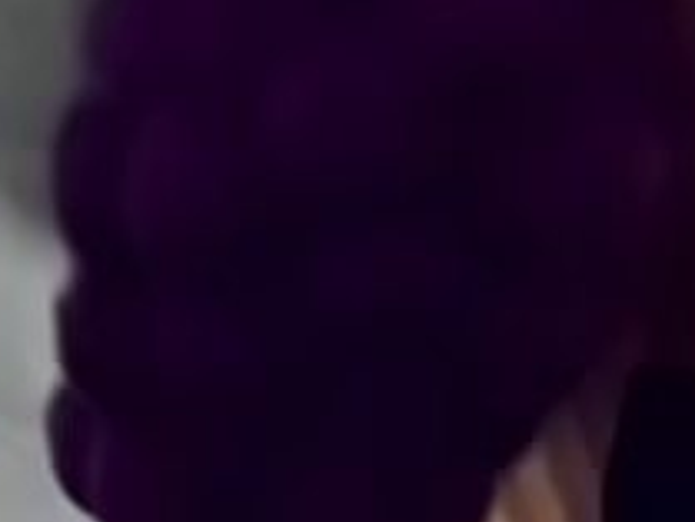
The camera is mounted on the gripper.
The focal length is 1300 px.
camera to the point near (394, 147) distance pls
Use cm. Roughly is fine. approx. 12 centimeters
Depth reading at the surface at (586, 487)? Use cm. Roughly is fine. approx. 18 centimeters
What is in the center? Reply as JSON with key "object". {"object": "dark purple bumpy object, possibly grapes"}
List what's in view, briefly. dark purple bumpy object, grey-white background, tan patch, black shape
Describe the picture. A blurry close-up of a dark purple object with a bumpy left edge, possibly a bunch of grapes, fills most of the view against a pale grey background.
Depth reading at the surface at (300, 124)? Use cm. Roughly is fine. approx. 12 centimeters
